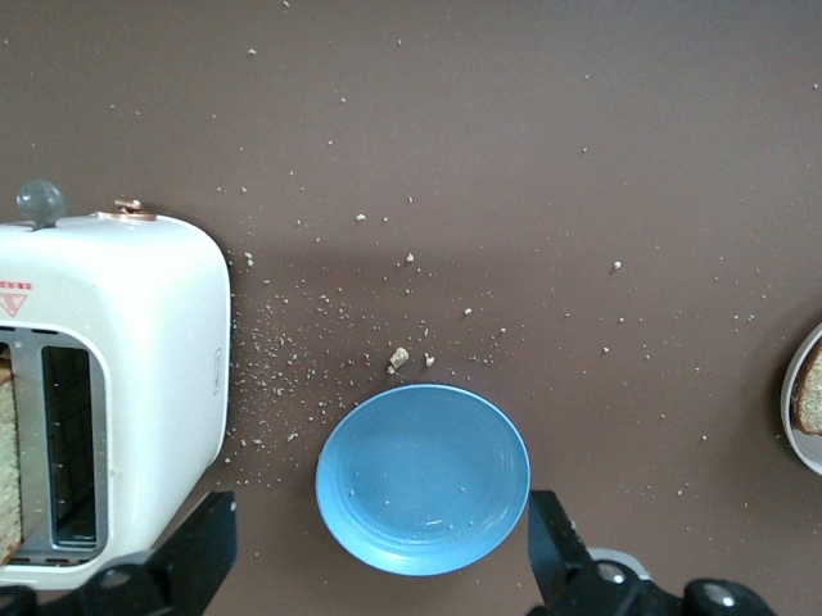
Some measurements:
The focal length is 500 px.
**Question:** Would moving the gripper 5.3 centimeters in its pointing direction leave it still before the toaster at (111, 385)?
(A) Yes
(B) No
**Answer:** A

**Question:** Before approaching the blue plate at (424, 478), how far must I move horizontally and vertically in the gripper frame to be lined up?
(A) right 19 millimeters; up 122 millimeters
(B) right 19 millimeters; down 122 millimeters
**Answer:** B

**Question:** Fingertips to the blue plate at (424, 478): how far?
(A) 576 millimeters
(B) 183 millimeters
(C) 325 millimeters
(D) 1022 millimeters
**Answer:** C

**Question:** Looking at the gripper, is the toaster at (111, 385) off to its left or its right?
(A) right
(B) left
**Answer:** B

